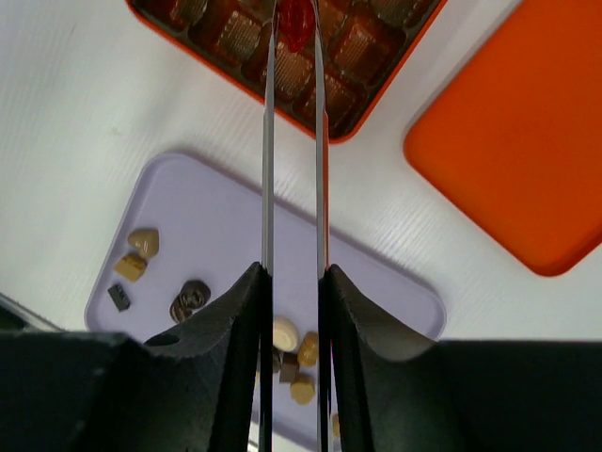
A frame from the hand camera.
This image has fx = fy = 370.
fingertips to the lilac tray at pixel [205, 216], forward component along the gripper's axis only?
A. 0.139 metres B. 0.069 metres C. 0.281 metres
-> A. 0.139 metres
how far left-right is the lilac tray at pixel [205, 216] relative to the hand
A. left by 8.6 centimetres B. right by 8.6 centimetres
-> A. left by 8.6 centimetres
